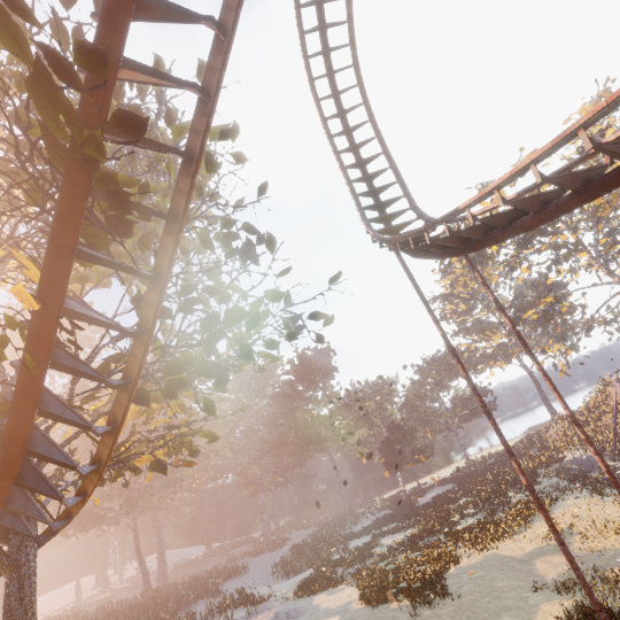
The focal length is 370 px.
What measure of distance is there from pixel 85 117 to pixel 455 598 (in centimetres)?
1902

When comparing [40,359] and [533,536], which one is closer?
[40,359]

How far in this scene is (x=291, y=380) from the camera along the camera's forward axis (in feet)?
202

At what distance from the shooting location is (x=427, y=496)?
42310 millimetres

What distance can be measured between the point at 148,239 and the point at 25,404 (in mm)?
3980

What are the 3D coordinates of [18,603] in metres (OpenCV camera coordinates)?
(-5.58, 5.64, 7.00)

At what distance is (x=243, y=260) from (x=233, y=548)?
75.4 meters

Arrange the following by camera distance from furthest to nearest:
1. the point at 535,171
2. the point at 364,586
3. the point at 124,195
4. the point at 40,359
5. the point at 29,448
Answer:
the point at 364,586
the point at 535,171
the point at 29,448
the point at 40,359
the point at 124,195

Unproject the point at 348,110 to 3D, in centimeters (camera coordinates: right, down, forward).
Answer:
(181, -930, 1731)

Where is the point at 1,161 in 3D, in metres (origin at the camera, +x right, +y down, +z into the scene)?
(-7.30, -3.51, 8.78)

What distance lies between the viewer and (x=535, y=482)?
1046 inches

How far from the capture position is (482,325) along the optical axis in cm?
5587

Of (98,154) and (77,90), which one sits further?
(98,154)

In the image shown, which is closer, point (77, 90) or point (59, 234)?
point (77, 90)

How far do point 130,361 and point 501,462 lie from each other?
4945cm

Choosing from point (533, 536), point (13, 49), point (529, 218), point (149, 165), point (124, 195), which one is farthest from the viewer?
point (533, 536)

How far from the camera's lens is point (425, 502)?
39.0 m

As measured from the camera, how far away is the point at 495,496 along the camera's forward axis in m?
26.9

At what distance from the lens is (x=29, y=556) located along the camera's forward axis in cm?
747

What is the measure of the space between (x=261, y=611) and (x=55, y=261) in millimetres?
27080

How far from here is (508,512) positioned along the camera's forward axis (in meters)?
21.4

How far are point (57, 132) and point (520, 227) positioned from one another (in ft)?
29.4

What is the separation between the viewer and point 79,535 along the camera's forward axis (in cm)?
6947
